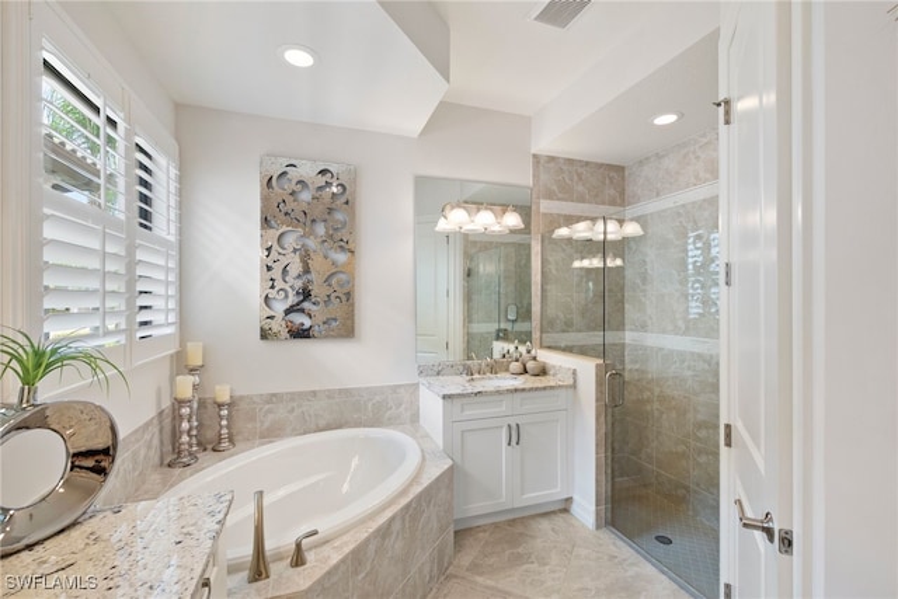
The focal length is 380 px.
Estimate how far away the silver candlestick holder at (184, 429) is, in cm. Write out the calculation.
Edge pixels: (180, 399), (182, 467)
Physical size: about 37.5 cm
Size in pixels = sqrt((182 - 180)^2 + (467 - 399)^2) = 68 px
Depth = focal length * physical size / size in pixels = 380 * 37.5 / 68 = 209.6 cm
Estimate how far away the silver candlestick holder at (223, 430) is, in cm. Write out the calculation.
Edge pixels: (223, 402), (223, 451)
Physical size: about 29.3 cm
Size in pixels = 451 - 402 = 49 px
Depth = focal length * physical size / size in pixels = 380 * 29.3 / 49 = 227.2 cm
